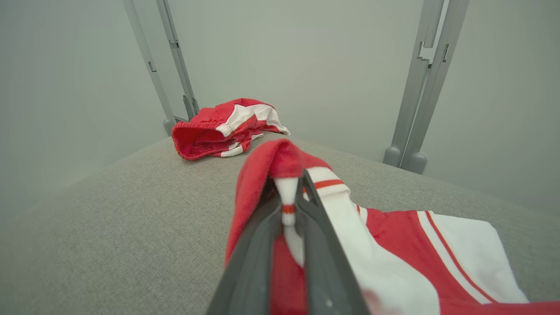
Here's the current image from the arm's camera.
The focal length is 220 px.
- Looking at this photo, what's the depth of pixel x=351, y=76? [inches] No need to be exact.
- Roughly 23 in
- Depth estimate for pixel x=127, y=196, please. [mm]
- Roughly 309 mm
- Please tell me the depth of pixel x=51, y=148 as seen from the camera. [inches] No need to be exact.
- Roughly 24 in
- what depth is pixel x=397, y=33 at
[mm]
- Roughly 474 mm
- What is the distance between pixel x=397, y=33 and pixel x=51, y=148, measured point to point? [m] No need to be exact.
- Roughly 0.99 m
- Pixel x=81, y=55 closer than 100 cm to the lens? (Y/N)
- Y
